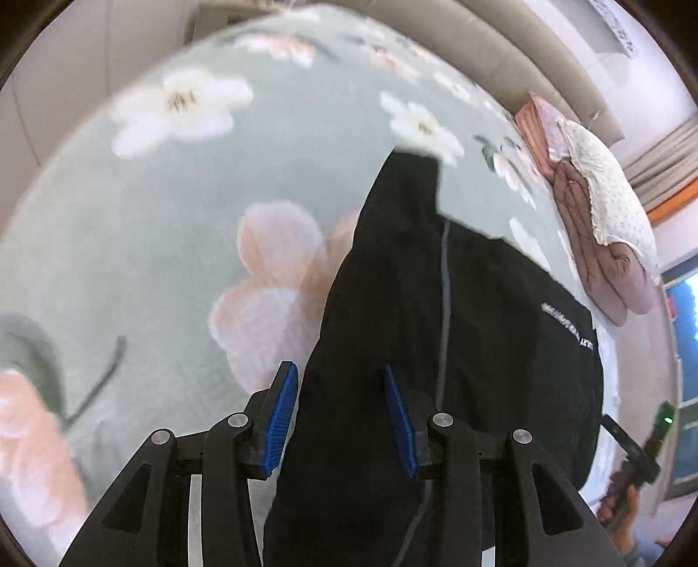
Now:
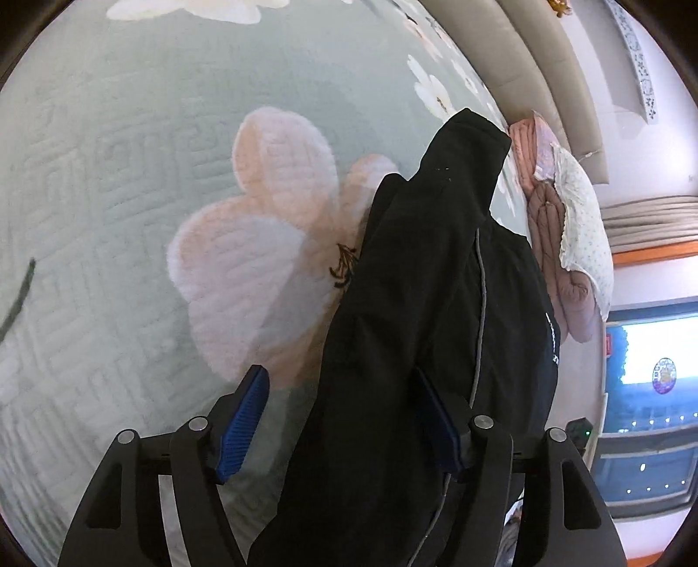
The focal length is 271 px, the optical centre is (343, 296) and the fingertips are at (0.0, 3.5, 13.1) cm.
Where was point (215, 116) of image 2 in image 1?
[218, 222]
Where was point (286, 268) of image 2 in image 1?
[289, 320]
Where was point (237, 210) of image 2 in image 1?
[248, 288]
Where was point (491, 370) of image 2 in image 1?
[459, 371]
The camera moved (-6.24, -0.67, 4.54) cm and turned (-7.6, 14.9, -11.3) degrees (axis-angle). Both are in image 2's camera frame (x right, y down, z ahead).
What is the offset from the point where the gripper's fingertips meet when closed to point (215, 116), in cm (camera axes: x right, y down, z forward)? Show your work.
Same point in image 1: (218, 222)
Lens distortion: too large to triangulate
Depth by eye: about 11.7 cm
Right of the camera: about -7.4 cm
Down from the camera: about -10.4 cm
Offset = (right, down, depth) - fingertips = (-7.4, -10.4, 11.7) - (0.0, 3.5, 13.1) = (-7.4, -13.9, -1.4) cm
Between the fingers? no
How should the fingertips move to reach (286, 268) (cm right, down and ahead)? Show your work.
Same point in image 1: (289, 320)
Lens distortion: small
With the camera's turn undone = (289, 320) rotated by (7.6, -14.9, 11.3) degrees = (210, 265)
Disparity in x = 210 - 286 = -76 px
Pixels from centre = 210 - 343 = -133 px
Depth = (focal length * move right - pixels from centre * move ahead) / disparity = (271 * (-6.24) - (-133) * 4.54) / (-76) = (-1691.04 - (-603.82)) / (-76) = -1087.22 / (-76) = 14.3 cm
Right of the camera = (x - centre x) * depth / focal length = (286 - 343) * 14.3 / 271 = -3.0 cm
Down from the camera = (y - centre y) * depth / focal length = (268 - 296) * 14.3 / 271 = -1.5 cm
Offset = (right, down, depth) - fingertips = (-3.0, -1.5, 14.3) - (0.0, 3.5, 13.1) = (-3.0, -5.0, 1.2) cm
Between the fingers? no
